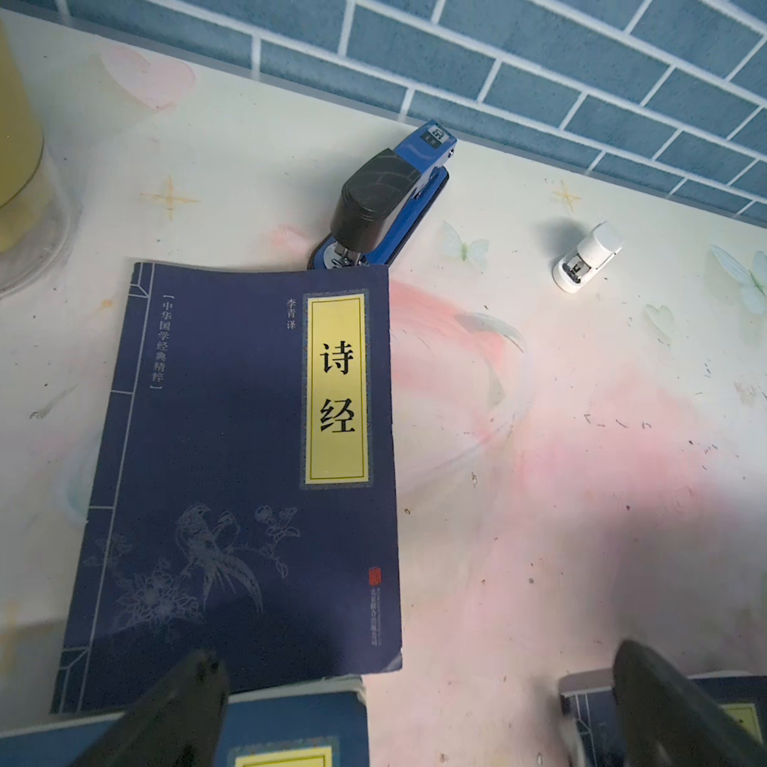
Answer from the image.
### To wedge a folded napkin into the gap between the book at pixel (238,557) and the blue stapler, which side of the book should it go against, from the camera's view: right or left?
right

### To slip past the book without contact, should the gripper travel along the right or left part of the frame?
right

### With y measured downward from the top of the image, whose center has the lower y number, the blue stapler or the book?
the blue stapler

